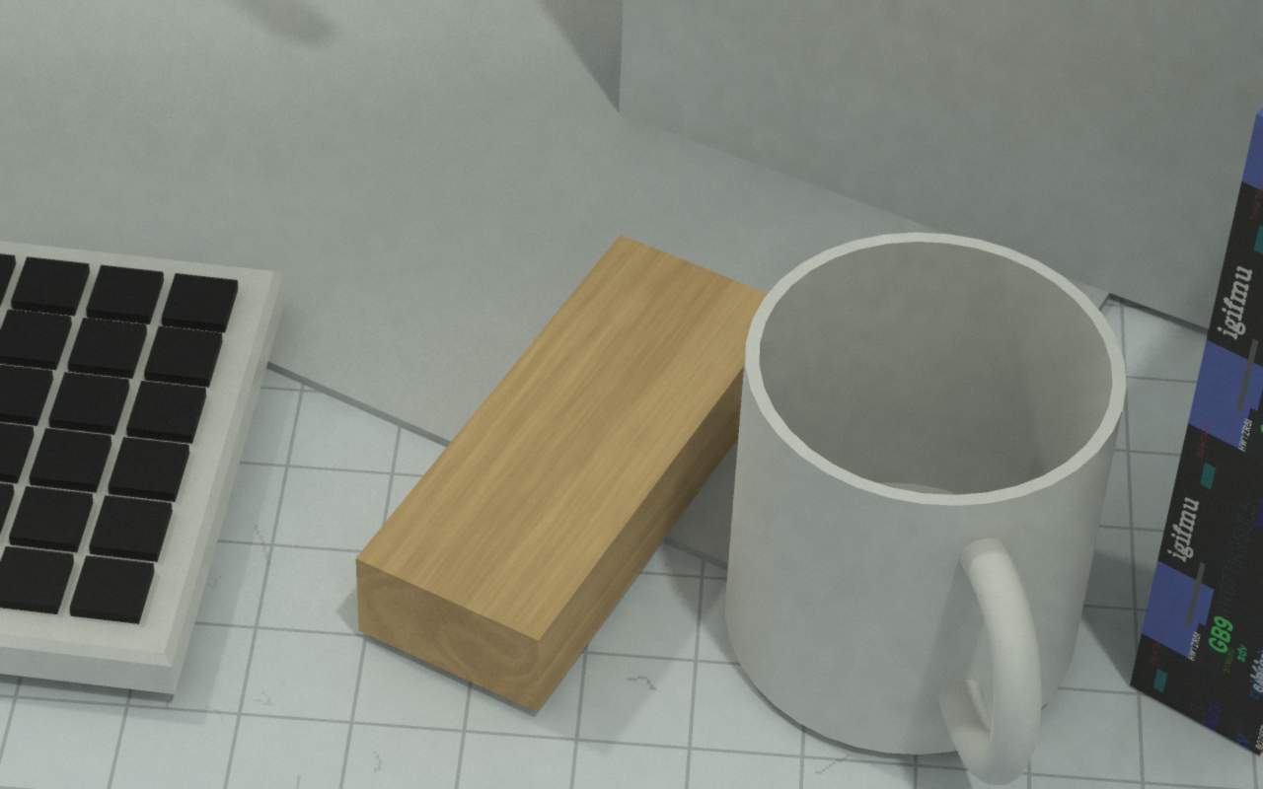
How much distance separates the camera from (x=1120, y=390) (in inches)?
28.69

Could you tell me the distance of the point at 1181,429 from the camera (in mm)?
843

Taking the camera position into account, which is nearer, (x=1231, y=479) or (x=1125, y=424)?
(x=1231, y=479)

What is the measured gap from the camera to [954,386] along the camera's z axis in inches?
31.13

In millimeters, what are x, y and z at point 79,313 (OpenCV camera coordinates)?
(-137, -20, 835)

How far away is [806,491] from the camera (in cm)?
71.8

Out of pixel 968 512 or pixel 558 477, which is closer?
pixel 968 512

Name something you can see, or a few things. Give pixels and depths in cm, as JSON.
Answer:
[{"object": "mug", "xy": [907, 570], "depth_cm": 72.0}]

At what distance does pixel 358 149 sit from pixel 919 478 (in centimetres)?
18.8

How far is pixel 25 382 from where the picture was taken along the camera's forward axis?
2.670 ft

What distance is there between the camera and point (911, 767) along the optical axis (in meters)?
0.77

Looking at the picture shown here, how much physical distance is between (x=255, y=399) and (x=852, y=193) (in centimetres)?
17.3

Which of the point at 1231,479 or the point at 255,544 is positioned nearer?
the point at 1231,479

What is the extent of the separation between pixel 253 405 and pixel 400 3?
164mm

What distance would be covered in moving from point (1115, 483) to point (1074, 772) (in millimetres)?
92

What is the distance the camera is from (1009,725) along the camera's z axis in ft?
2.31

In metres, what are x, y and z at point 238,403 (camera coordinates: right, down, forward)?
(-0.096, 0.002, 0.816)

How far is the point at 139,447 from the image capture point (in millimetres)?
800
